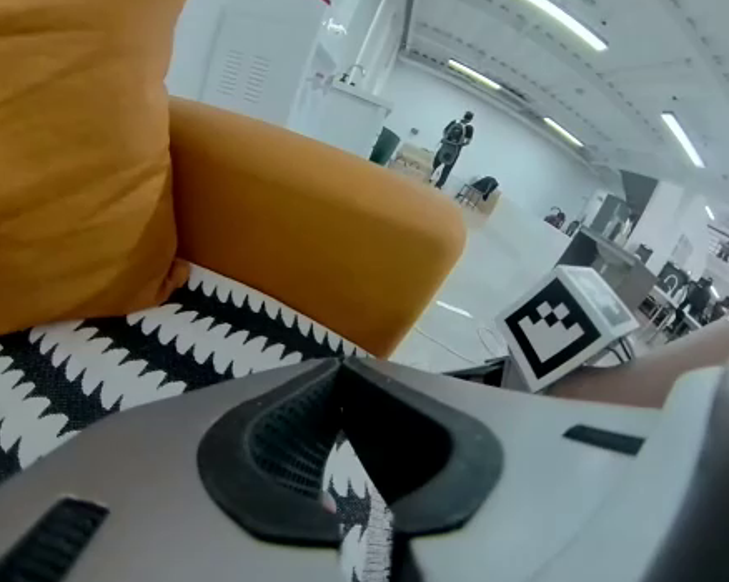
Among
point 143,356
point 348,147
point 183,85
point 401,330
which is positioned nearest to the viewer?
point 143,356

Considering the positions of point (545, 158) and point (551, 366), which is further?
point (545, 158)

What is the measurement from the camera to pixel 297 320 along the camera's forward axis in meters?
0.239

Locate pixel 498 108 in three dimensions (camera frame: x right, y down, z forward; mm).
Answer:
(2870, -3578, 3995)

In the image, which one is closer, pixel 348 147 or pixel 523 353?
pixel 523 353

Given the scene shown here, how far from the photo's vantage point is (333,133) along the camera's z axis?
54.14 inches

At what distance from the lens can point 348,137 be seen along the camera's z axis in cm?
138.7

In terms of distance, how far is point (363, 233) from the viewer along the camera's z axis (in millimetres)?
201

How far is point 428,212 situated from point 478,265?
2069 millimetres

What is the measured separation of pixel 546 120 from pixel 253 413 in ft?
21.714

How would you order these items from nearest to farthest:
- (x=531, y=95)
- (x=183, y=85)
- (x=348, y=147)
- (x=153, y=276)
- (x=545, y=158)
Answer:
(x=153, y=276)
(x=183, y=85)
(x=348, y=147)
(x=531, y=95)
(x=545, y=158)

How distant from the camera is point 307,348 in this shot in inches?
8.97

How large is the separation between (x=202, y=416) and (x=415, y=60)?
580.9cm

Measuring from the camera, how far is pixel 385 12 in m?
1.933

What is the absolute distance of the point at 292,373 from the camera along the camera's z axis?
0.326 ft

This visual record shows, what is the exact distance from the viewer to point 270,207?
0.625 feet

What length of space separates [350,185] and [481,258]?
2379mm

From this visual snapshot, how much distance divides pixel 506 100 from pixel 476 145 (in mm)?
1186

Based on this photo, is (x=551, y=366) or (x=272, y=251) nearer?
(x=551, y=366)

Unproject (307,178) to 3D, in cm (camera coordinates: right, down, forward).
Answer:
(-4.6, -8.9, 18.3)

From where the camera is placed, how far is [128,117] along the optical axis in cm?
9.2

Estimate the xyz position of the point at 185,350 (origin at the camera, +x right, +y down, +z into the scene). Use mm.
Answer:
(-139, 52, 172)

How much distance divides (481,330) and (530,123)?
549.2 cm
